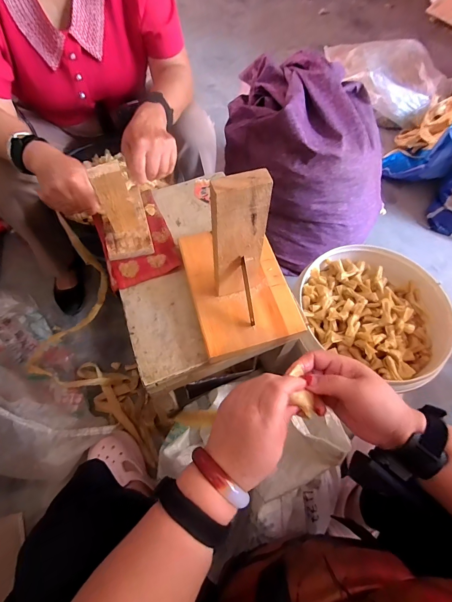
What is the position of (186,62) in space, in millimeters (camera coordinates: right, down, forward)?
(-81, -492, 654)

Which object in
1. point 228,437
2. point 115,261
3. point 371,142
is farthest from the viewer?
point 371,142

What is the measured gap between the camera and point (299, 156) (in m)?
0.80

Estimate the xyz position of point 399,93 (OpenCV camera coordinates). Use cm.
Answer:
(70.0, -83.8, 127.9)

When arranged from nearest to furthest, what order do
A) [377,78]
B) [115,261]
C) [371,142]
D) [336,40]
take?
[115,261], [371,142], [377,78], [336,40]

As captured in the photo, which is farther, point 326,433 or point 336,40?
point 336,40

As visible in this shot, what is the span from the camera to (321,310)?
0.63m

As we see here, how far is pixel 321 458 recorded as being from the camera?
0.50 m

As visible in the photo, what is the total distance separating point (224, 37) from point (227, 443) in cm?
226.7

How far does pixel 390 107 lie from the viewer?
1321 mm

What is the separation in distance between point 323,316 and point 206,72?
161.7cm

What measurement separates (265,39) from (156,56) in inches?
64.74

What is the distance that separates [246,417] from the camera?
0.30 metres

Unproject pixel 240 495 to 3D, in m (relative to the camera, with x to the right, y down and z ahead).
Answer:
(0.014, 0.187, 0.305)

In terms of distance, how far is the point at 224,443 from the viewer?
0.31m

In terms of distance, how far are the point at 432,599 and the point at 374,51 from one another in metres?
1.85

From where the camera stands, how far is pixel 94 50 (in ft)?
2.04

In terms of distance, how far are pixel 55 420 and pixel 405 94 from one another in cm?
165.6

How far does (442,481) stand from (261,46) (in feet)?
7.34

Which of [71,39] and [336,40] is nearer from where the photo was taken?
[71,39]

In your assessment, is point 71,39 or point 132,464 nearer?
point 71,39

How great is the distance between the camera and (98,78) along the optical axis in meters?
0.66

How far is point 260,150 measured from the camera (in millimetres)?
813
